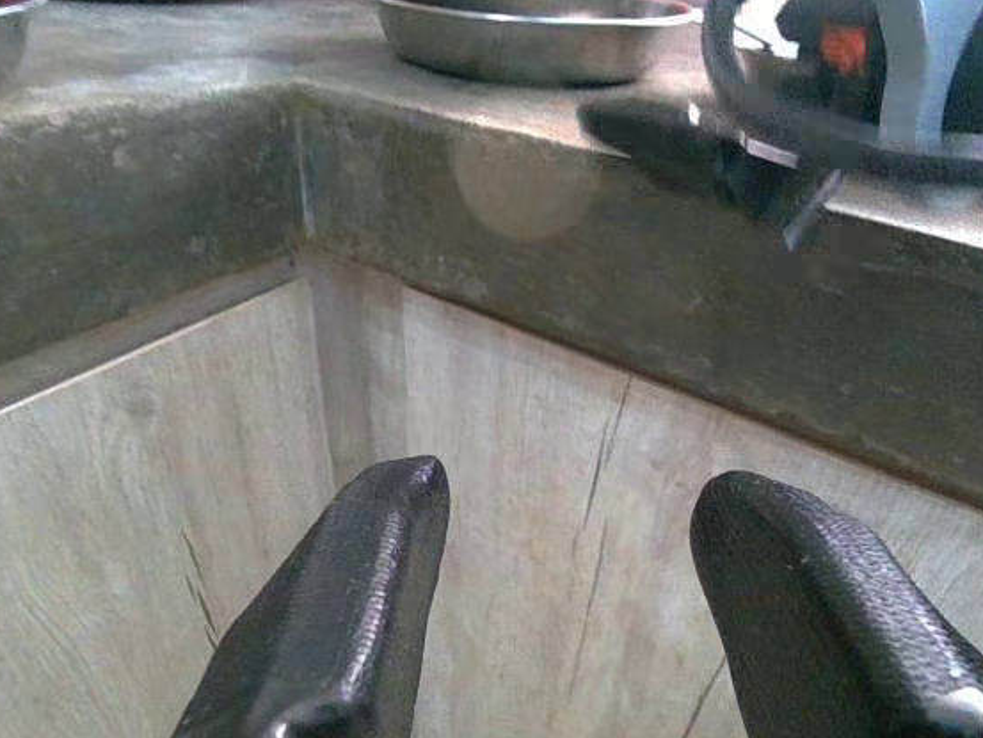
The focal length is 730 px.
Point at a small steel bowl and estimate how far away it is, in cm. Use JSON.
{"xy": [514, 41], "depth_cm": 31.8}
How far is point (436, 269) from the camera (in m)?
0.325
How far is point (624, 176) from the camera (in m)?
0.251
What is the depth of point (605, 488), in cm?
36.4
